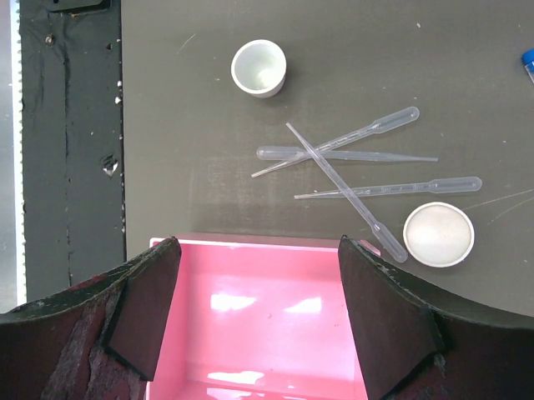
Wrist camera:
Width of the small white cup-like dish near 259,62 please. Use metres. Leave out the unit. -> 0.046
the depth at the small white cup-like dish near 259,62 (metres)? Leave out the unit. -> 0.286
